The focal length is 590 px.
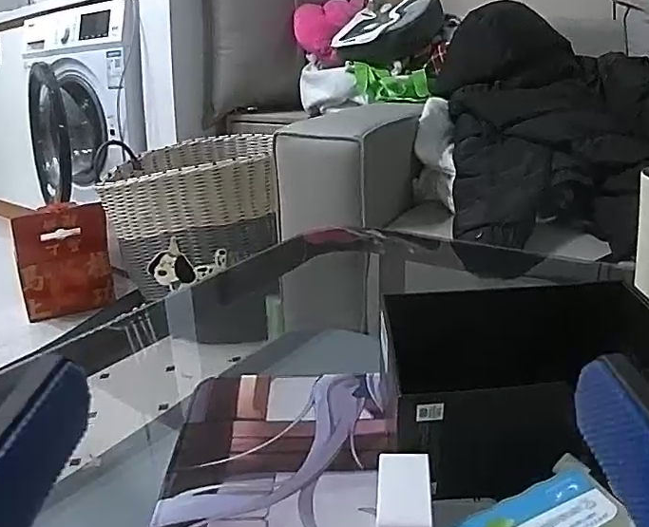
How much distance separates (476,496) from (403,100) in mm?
1120

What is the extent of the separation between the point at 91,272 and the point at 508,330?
135.0cm

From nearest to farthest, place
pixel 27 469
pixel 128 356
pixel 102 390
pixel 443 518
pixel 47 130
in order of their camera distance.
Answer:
pixel 27 469 < pixel 443 518 < pixel 102 390 < pixel 128 356 < pixel 47 130

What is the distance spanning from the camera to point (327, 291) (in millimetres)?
617

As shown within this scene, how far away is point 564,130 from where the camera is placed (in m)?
0.99

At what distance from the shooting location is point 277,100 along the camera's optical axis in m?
1.57

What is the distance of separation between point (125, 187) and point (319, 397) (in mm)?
973

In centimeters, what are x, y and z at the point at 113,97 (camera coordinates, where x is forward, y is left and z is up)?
(154.1, 60.4, 46.1)

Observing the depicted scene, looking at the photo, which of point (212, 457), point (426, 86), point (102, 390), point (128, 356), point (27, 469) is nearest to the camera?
point (27, 469)

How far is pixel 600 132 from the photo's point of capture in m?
0.96

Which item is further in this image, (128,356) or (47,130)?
(47,130)

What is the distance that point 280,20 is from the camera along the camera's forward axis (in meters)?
1.49

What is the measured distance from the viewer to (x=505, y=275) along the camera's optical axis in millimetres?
652

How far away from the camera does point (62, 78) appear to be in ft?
5.26

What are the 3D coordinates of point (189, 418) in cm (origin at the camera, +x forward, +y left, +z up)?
(37.6, 9.0, -10.5)

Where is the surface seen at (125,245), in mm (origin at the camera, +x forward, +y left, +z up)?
(1318, 465, 35)

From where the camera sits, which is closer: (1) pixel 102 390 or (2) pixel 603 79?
(1) pixel 102 390

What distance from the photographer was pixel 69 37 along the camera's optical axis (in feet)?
5.14

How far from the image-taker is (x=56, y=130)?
1.50 metres

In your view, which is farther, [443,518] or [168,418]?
[168,418]

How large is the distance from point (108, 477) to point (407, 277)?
1.386 ft

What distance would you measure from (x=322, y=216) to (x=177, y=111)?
27.39 inches

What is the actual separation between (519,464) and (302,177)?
786 mm
